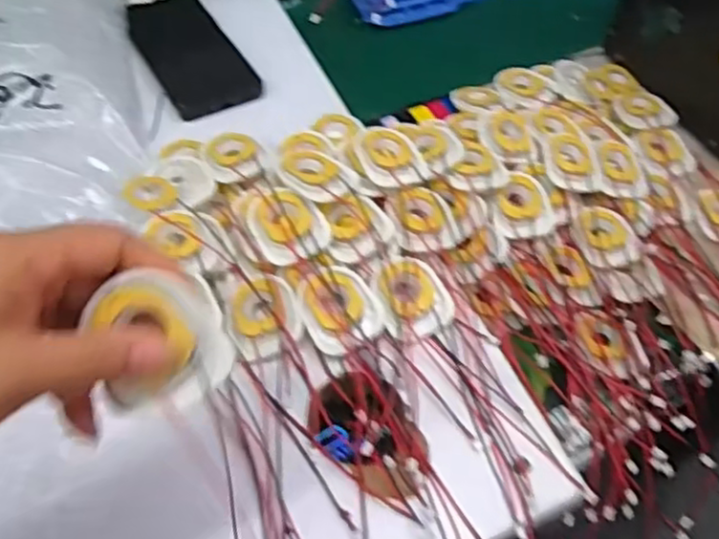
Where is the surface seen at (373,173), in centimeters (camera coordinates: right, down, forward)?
(1.1, -7.0, 50.9)

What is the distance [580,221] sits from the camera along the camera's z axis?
21.25 inches

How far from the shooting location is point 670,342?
49.2 centimetres

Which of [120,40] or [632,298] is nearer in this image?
[632,298]

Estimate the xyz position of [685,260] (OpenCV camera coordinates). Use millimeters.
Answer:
(262, -7, 544)

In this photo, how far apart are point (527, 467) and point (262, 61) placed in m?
0.411

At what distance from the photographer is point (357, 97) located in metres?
0.630

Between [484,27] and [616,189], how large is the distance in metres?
0.292

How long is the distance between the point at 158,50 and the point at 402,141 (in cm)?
24.7

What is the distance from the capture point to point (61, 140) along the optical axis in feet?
1.716

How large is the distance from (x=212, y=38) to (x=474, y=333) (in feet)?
1.204

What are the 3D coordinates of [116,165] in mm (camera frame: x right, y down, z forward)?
(-181, -77, 530)

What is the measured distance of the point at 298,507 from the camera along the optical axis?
1.299 feet

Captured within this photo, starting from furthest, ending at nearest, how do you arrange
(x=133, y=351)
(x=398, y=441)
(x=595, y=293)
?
(x=595, y=293) → (x=398, y=441) → (x=133, y=351)

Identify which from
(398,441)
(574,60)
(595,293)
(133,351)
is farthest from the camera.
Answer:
(574,60)

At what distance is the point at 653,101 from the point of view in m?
0.648

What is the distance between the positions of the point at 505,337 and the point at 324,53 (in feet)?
1.127

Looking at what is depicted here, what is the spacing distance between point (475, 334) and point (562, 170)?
0.178 m

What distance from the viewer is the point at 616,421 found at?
45.2 centimetres

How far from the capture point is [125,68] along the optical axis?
59.1 cm

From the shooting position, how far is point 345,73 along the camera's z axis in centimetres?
65.3

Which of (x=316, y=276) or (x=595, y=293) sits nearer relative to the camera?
(x=316, y=276)

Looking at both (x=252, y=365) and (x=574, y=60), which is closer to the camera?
(x=252, y=365)
